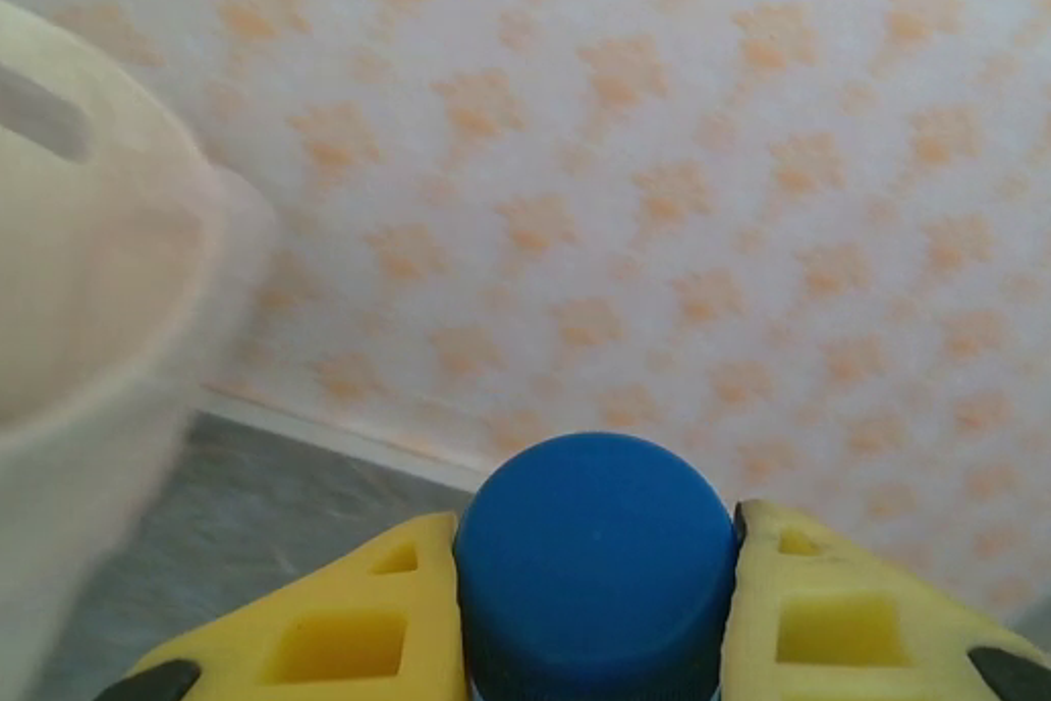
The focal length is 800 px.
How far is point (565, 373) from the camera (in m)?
0.634
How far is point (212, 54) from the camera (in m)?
0.479
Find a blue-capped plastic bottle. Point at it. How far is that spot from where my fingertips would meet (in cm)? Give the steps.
Where the fingertips would meet: at (607, 561), depth ≈ 9.4 cm
Blue-capped plastic bottle: at (595, 549), depth ≈ 7.9 cm
Ahead = object depth − fingertip depth = 7.9 − 9.4 = -1.5 cm
Right of the fingertips ≈ -0.1 cm
Down from the fingertips ≈ -0.7 cm
Distance = √(ahead² + right² + down²) = √((-1.5)² + (-0.1)² + (-0.7)²) = 1.7 cm
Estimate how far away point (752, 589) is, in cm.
7.2
